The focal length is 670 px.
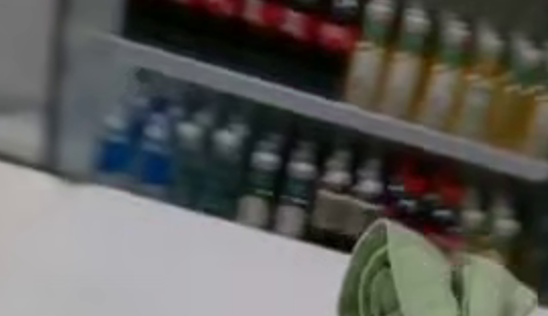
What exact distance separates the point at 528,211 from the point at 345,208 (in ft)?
1.267

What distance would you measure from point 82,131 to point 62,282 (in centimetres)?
97.7

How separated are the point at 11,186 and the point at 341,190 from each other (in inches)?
32.63

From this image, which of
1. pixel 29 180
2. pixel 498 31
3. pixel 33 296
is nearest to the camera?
pixel 33 296

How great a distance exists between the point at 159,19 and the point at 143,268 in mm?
870

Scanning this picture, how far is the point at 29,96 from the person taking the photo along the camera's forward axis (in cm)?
207.0

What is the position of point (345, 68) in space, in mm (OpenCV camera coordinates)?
(140, -169, 1304)

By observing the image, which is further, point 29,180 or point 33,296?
point 29,180

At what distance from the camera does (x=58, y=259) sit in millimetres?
524

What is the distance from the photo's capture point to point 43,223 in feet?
1.856

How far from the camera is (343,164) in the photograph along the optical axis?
4.673ft

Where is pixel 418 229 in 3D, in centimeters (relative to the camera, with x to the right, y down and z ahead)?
(29.6, 14.5, 134.7)

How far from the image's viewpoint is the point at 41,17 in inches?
78.01

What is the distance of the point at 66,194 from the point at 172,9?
0.763 metres

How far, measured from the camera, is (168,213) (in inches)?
24.34

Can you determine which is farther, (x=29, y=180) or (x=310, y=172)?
(x=310, y=172)

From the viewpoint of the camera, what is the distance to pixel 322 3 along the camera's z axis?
126.8 centimetres

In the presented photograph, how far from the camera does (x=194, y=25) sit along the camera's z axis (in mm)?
1320

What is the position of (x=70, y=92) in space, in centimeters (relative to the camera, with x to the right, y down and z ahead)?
(-36.0, -11.4, 136.0)

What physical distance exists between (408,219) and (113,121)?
606mm

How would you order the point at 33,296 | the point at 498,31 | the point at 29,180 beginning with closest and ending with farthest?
the point at 33,296, the point at 29,180, the point at 498,31

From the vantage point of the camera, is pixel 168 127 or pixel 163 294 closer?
pixel 163 294

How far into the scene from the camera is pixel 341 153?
1.476m
